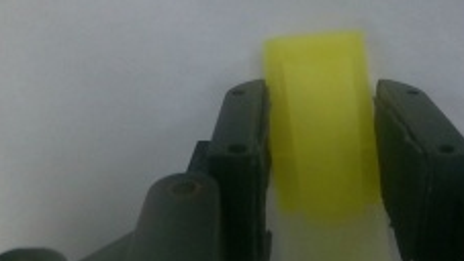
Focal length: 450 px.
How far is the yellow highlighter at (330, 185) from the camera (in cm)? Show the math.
Physical span ≈ 2.1 cm
Endpoints: (277, 193), (376, 180)
Span in the image = √((376 - 277)² + (193 - 180)²) = 100 px
Distance = focal length × physical span / span in the image = 450 × 2.1 / 100 = 9.4 cm
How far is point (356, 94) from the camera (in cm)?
9.2
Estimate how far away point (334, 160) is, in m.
0.09
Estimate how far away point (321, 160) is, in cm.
9.1
